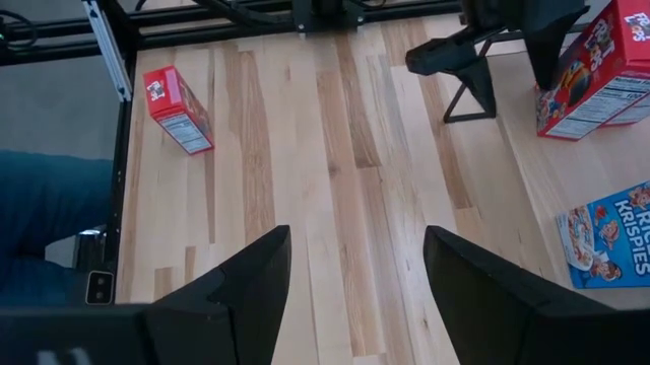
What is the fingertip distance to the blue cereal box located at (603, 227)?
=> 10.8 inches.
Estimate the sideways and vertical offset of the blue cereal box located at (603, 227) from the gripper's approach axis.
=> 8.6 inches right, then 2.9 inches down.
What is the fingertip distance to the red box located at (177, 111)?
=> 15.5 inches.
